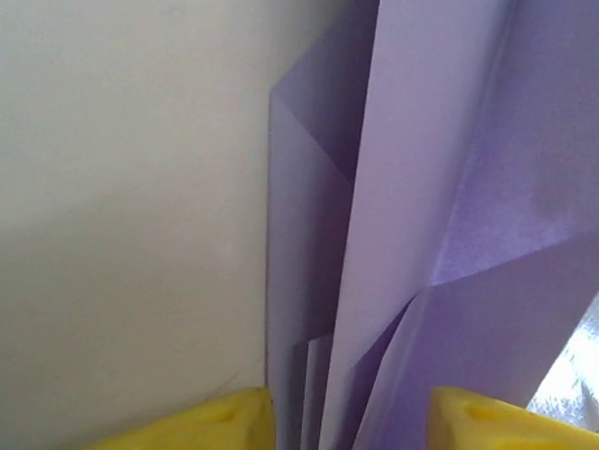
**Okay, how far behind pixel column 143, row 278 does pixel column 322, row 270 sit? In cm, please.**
Approximately 2.1 cm

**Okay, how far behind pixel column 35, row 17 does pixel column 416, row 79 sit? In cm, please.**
Approximately 3.8 cm

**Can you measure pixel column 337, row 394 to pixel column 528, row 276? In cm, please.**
Approximately 5.0 cm

